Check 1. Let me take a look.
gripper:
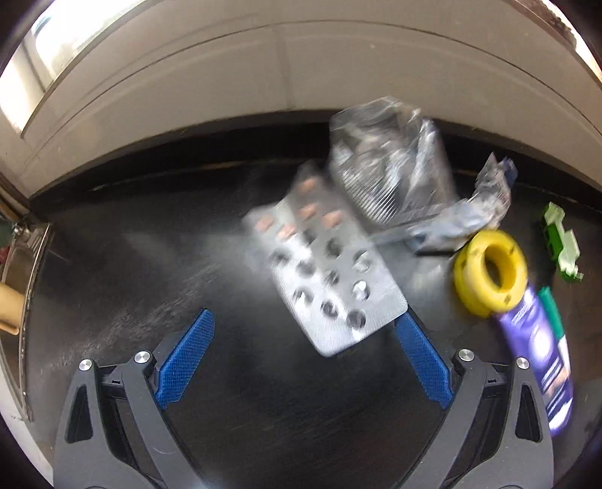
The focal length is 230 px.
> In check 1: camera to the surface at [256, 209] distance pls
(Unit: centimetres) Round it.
roughly 17 cm
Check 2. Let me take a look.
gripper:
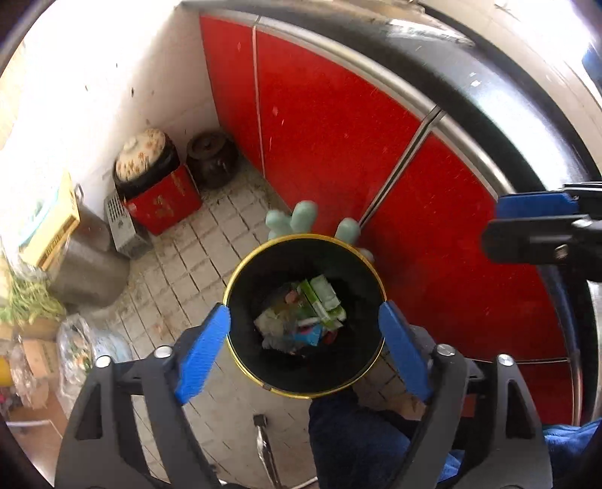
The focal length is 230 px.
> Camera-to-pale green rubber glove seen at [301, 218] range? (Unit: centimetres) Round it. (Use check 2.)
roughly 44 cm
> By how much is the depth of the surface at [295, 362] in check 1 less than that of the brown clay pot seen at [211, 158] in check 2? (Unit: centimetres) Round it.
65 cm
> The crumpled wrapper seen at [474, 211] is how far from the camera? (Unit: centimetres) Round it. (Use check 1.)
roughly 12 cm
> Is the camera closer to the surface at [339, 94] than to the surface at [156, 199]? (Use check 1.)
yes
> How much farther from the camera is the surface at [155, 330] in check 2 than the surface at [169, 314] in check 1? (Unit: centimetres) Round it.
57 cm
